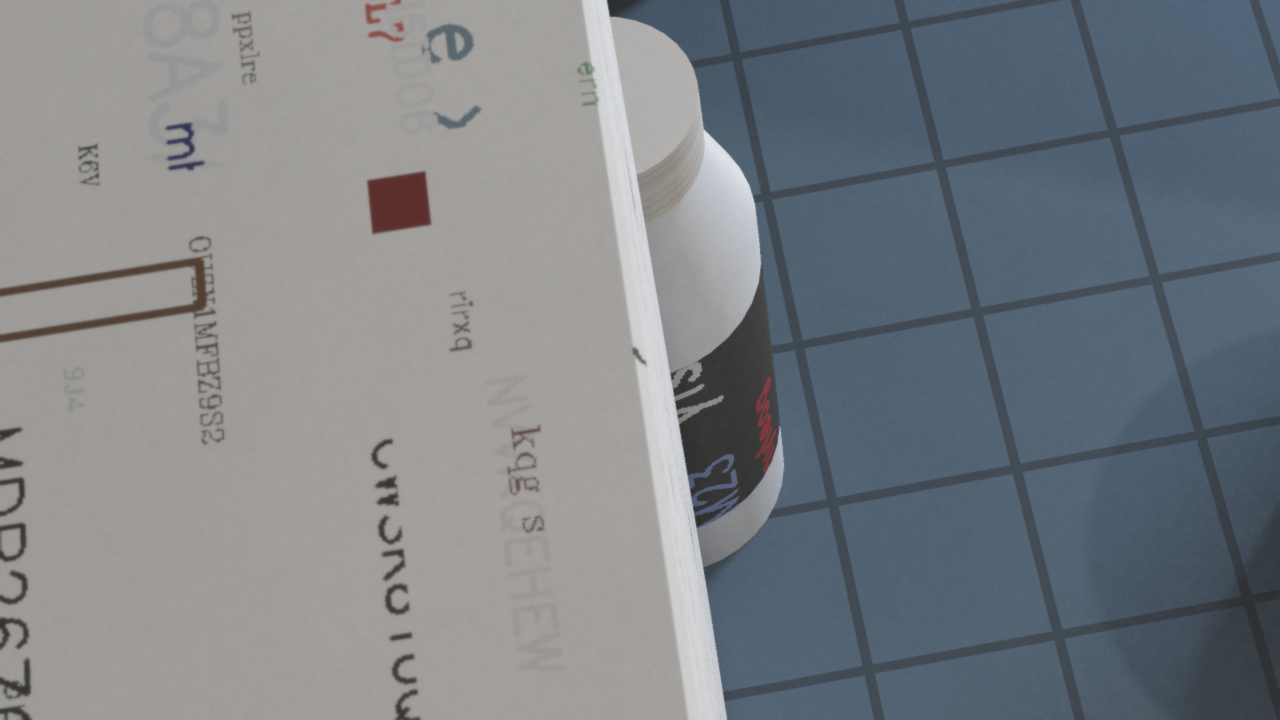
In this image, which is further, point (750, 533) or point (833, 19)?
point (833, 19)

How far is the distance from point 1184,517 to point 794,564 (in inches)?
2.68

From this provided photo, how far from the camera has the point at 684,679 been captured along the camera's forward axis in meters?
0.225

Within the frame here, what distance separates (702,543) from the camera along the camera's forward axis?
543 mm

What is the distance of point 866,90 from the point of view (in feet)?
1.964

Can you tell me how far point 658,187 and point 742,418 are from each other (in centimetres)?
6.8

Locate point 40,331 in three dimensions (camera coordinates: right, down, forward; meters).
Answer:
(-0.047, -0.002, 0.245)

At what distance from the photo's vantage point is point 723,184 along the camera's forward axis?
48.2 cm

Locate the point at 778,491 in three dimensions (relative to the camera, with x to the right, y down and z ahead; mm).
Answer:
(24, 23, 556)

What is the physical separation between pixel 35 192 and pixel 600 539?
5.7 cm

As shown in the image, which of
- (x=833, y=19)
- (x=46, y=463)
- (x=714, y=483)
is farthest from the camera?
(x=833, y=19)

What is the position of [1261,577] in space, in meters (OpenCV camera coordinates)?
(0.106, 0.037, 0.540)

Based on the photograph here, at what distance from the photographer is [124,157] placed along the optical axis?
0.253m

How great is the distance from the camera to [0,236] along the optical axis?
25.0 centimetres

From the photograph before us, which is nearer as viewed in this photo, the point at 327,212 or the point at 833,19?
the point at 327,212

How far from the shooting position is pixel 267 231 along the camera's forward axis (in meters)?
0.248

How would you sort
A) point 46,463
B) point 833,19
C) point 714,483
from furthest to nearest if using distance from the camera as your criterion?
point 833,19
point 714,483
point 46,463

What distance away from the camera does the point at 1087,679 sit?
53.3cm

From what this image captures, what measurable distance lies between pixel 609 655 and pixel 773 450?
0.317m

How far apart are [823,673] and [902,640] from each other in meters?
0.015

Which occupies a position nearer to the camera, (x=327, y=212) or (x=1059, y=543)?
(x=327, y=212)

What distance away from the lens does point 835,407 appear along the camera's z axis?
22.23 inches
